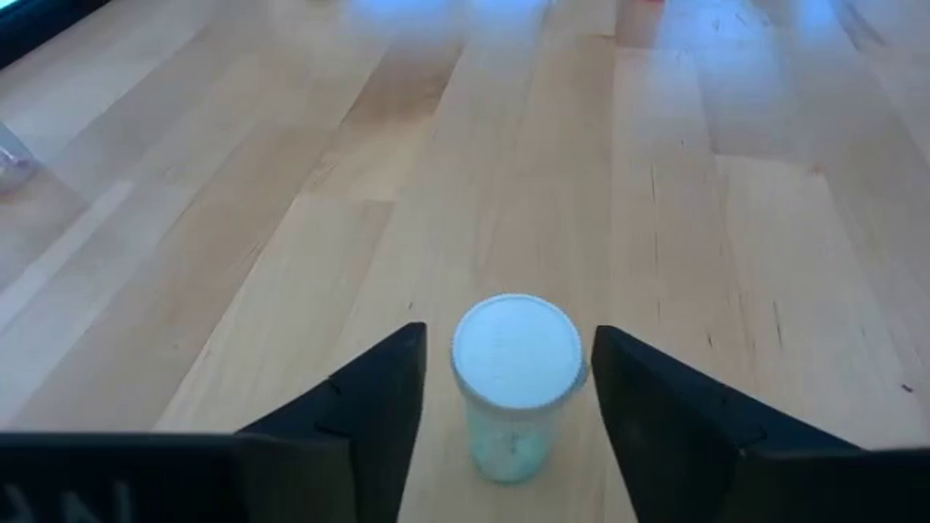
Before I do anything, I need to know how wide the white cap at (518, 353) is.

Somewhere near 2.7 cm.

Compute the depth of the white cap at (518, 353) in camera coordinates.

9.6 cm from the camera.

